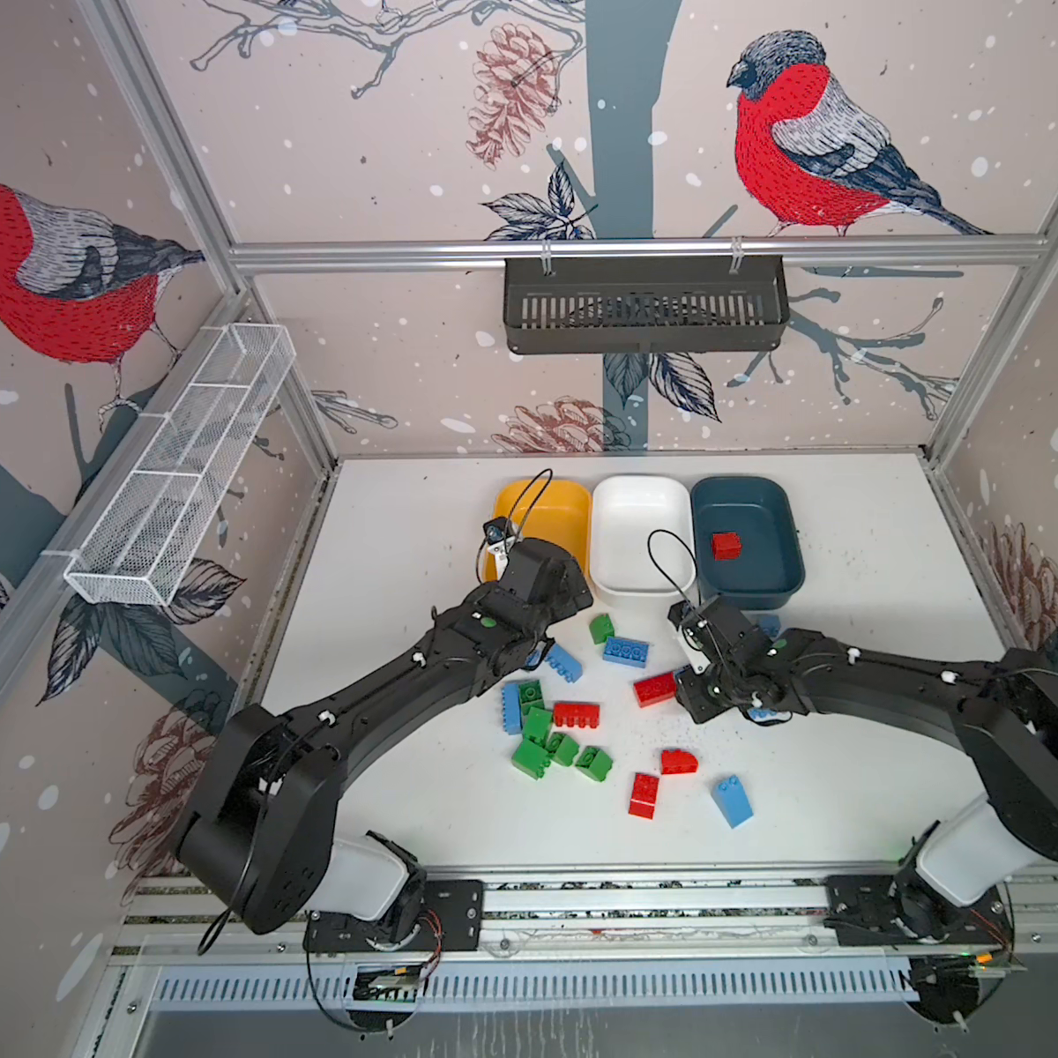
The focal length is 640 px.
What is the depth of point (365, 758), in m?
0.484
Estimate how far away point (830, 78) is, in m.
0.810
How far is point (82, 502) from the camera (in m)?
0.687
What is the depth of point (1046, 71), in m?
0.791
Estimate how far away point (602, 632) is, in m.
0.971
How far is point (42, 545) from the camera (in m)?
0.648
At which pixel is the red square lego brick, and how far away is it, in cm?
(727, 545), 106.3 cm
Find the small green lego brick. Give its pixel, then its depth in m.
(601, 627), 0.973 m
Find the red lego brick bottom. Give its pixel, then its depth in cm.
(643, 801), 82.2 cm
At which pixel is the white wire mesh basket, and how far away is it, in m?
(170, 505), 0.753 m
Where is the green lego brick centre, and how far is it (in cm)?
(537, 722), 87.7 cm
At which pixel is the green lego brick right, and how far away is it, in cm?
(592, 761), 84.3 cm
